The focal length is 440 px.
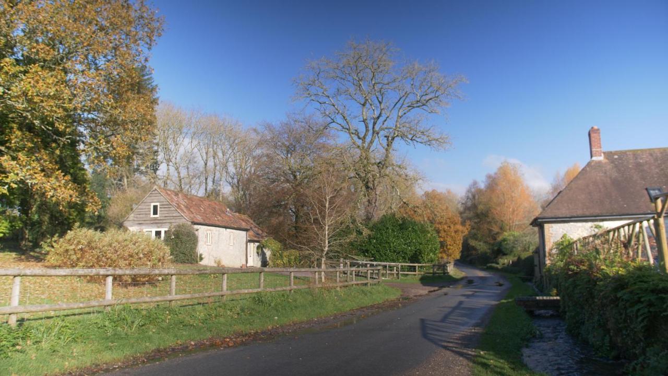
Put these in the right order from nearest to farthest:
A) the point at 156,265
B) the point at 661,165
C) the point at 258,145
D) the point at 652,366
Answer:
the point at 652,366
the point at 156,265
the point at 661,165
the point at 258,145

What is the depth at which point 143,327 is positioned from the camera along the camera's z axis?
893 cm

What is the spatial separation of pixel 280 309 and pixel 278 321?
107 centimetres

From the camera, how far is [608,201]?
23047 millimetres

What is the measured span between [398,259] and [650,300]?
29.5 m

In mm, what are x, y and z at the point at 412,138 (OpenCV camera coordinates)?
(6583, -4161, 36812)

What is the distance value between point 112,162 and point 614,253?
61.9ft

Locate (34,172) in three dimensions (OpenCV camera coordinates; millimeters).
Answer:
(-10172, -523, 14828)

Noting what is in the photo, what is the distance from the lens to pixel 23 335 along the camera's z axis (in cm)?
704

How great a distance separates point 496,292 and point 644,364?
1758 centimetres

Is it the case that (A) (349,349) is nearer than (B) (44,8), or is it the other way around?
(A) (349,349)

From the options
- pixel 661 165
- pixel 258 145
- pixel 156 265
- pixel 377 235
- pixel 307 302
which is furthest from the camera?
pixel 258 145

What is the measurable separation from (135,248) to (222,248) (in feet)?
66.1

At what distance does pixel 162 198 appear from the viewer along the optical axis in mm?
33344

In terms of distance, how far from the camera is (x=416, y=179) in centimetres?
3606

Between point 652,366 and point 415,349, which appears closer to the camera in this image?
point 652,366

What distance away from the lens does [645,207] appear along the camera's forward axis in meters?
21.9

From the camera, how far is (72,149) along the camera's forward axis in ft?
66.0

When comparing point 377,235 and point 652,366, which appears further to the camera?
point 377,235

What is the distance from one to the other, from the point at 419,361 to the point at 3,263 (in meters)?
18.6

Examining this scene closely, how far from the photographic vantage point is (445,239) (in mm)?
46594

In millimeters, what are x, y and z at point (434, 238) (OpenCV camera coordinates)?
(8541, 4282, 37094)

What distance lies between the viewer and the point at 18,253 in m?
22.4
